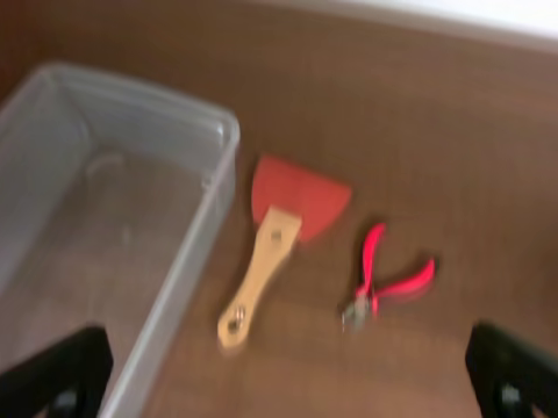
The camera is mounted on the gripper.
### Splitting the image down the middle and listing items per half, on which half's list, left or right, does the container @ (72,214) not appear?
Right.

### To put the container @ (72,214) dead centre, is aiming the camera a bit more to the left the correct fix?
Yes.

